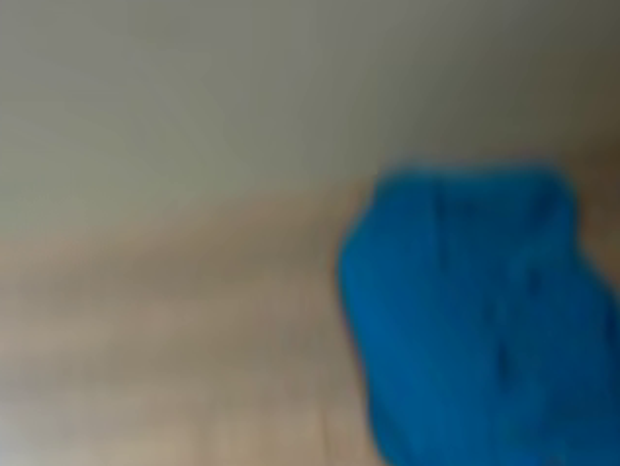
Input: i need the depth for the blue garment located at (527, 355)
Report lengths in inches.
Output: It's 22.0 inches away.
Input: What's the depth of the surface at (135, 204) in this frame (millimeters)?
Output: About 739 millimeters from the camera.
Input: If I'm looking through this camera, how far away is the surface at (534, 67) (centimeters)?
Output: Estimated at 71.7 centimeters.
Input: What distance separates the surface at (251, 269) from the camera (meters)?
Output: 0.684 meters, roughly.
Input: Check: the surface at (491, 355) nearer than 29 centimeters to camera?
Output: No.
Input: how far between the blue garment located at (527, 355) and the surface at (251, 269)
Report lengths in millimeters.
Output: I'd say 287 millimeters.
